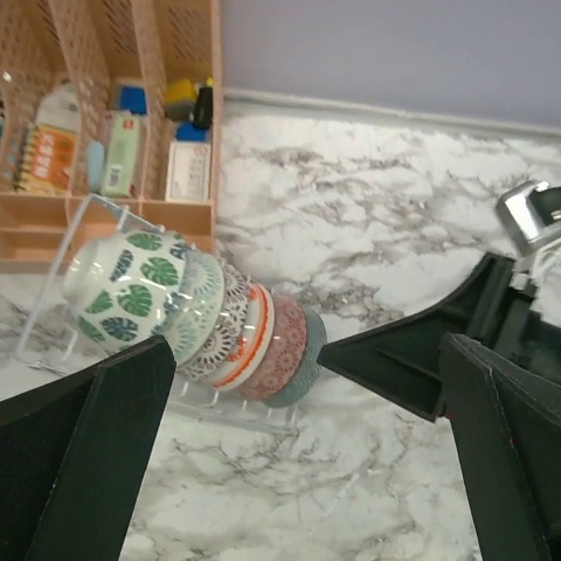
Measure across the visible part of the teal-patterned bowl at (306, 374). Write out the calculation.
Actual size ≈ 9.8 cm
Edges: (283, 407), (321, 320)
Size in pixels = √((321 − 283)² + (407 − 320)²) = 95 px
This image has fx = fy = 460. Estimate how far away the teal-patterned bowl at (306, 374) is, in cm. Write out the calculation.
Depth = focal length × actual size / size in pixels = 460 × 9.8 / 95 = 47.5 cm
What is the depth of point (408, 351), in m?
0.271
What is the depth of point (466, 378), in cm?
12.3
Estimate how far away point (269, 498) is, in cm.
53.2
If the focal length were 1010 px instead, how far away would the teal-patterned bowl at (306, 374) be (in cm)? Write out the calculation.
Depth = focal length × actual size / size in pixels = 1010 × 9.8 / 95 = 104.2 cm
